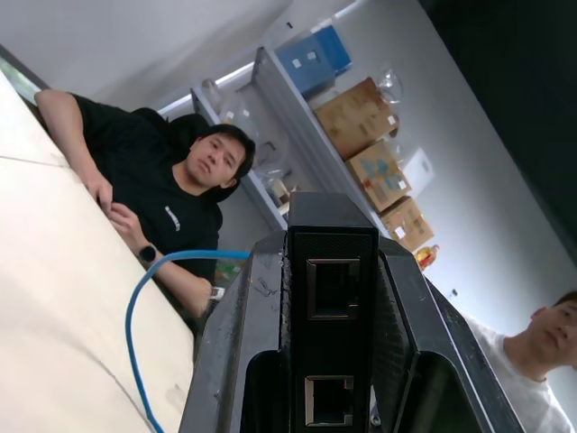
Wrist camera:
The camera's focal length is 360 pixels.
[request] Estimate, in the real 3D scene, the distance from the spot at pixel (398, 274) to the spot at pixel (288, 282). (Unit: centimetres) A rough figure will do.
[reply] Around 2 cm, point to point.
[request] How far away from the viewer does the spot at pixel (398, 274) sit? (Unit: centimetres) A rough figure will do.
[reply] Somewhere near 7 cm.
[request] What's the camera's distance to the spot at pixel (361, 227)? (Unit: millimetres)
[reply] Its depth is about 78 mm.
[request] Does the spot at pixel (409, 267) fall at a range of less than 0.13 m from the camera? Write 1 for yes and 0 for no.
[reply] 1
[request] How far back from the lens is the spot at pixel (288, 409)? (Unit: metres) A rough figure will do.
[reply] It's 0.06 m away.
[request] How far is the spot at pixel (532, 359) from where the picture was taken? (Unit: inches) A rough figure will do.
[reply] It's about 34 in away.
